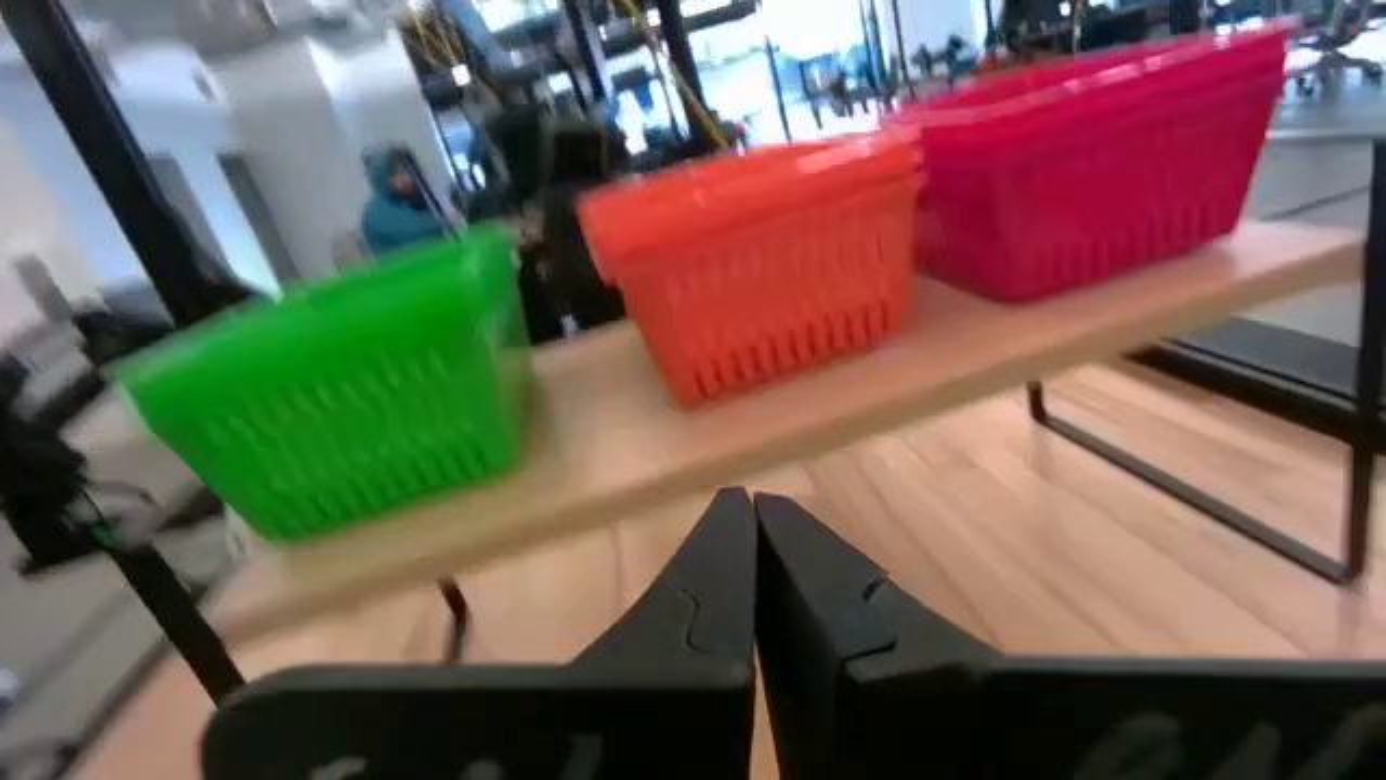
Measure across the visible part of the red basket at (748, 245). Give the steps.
Physical size ≈ 10.1 cm
Edge pixels: (627, 301), (911, 226)
Size in pixels = √((911 - 627)² + (301 - 226)²) = 294 px
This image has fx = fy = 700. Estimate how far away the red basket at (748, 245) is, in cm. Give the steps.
Distance = focal length × physical size / size in pixels = 700 × 10.1 / 294 = 24.0 cm
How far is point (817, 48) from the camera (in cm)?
396.3
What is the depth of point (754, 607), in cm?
6.9
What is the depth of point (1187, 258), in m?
0.26
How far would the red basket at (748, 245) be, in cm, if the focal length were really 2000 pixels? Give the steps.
Distance = focal length × physical size / size in pixels = 2000 × 10.1 / 294 = 68.7 cm
